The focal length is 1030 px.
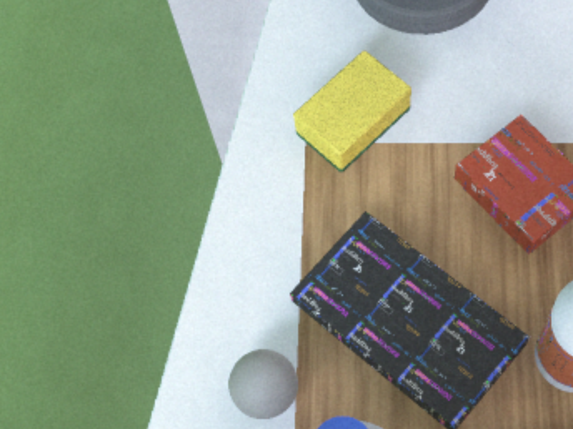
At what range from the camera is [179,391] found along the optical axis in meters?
0.817

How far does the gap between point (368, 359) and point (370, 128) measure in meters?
0.195

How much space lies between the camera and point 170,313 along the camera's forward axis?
1.568 m

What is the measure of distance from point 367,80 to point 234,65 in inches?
42.06

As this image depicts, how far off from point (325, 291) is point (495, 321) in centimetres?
13.5

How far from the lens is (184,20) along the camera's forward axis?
196.5cm

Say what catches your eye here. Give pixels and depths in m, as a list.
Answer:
- ball (264, 384): 0.758 m
- box (525, 183): 0.830 m

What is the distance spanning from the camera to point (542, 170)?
83.4 centimetres

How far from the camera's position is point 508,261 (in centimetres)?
83.5

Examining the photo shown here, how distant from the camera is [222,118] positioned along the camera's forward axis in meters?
1.872

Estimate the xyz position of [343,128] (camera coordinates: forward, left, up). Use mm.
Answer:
(856, -48, 71)

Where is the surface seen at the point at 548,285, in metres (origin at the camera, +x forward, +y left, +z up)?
(0.824, -0.212, -0.057)

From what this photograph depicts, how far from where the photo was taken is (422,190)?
86.7 cm

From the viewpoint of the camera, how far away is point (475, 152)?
84.6cm
